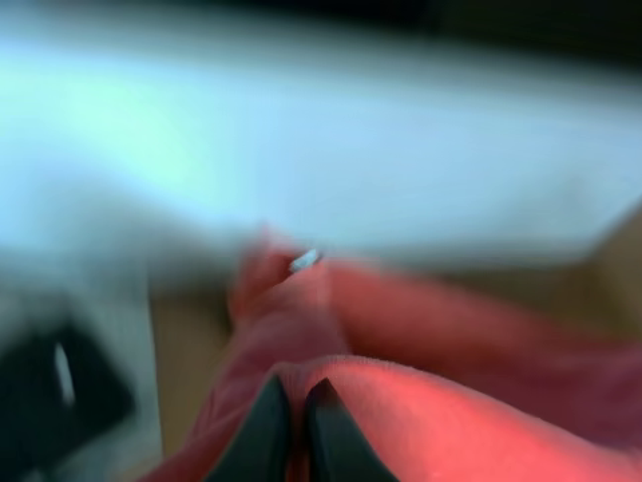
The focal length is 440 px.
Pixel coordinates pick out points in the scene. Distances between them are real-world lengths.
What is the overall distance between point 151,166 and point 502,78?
45.1cm

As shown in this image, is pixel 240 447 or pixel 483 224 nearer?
pixel 240 447

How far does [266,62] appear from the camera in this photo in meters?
0.45

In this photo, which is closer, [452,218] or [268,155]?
[268,155]

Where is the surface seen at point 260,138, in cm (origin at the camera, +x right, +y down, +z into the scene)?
(-7.4, -12.4, 52.2)

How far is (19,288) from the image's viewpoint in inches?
19.55

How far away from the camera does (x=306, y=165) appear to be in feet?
1.89

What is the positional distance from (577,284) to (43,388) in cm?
99.4

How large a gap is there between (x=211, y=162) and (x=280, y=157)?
86 mm

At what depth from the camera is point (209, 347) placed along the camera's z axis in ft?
2.05

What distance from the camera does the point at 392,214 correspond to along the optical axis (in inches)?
28.27

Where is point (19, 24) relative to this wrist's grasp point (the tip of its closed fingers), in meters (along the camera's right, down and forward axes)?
(-0.261, -0.225, 0.271)

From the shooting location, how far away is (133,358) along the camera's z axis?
0.51 m

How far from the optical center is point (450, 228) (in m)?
0.80

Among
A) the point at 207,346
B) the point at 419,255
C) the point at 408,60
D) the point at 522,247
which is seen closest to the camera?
the point at 408,60

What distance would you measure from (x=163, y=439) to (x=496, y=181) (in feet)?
2.05

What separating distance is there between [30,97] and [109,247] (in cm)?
25.0

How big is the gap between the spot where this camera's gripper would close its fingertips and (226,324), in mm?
585

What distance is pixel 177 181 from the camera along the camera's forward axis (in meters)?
0.54

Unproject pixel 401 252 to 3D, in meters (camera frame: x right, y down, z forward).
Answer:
(0.149, 0.021, 0.822)

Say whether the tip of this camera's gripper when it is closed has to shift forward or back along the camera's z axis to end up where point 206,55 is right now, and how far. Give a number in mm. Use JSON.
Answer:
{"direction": "forward", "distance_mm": 332}

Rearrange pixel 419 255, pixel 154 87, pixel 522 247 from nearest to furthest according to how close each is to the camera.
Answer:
pixel 154 87 → pixel 419 255 → pixel 522 247

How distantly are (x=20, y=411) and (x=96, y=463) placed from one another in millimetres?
104

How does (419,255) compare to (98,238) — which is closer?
(98,238)

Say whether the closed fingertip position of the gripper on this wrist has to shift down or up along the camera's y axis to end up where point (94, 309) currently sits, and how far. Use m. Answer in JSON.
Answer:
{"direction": "down", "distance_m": 0.050}

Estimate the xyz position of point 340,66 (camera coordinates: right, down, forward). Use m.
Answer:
(0.021, -0.193, 0.481)

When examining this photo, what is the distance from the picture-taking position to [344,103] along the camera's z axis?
516mm
